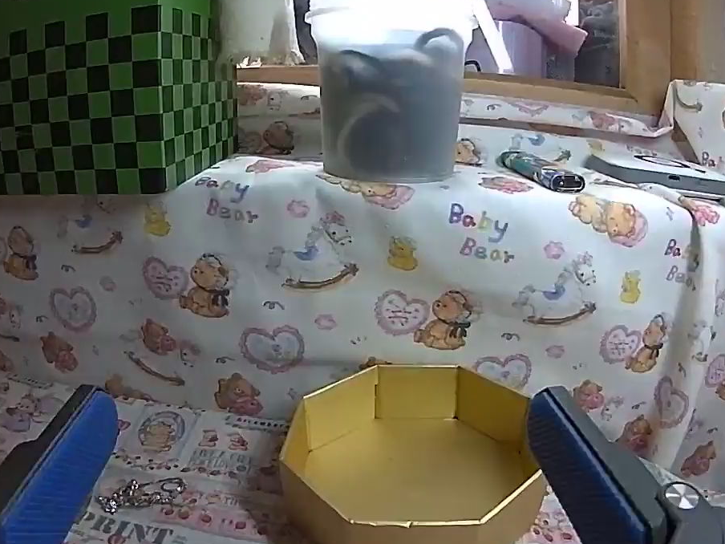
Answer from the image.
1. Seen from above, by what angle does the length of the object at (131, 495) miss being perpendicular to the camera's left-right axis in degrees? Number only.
64
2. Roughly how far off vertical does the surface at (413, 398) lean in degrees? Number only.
1
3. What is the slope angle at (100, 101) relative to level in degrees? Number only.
86
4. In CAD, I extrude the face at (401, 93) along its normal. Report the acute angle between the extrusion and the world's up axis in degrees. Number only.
83
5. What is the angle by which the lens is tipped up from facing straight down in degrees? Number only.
70
